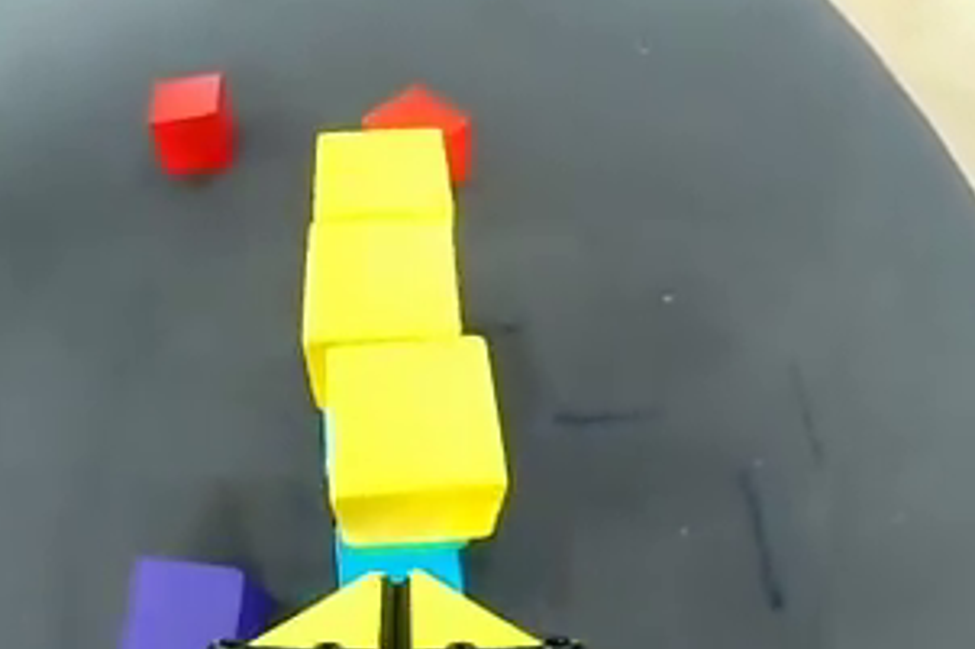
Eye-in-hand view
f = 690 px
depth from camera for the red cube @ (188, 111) 26.2 centimetres
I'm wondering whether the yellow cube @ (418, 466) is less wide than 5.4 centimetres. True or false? true
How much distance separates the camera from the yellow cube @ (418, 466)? 11.3 centimetres
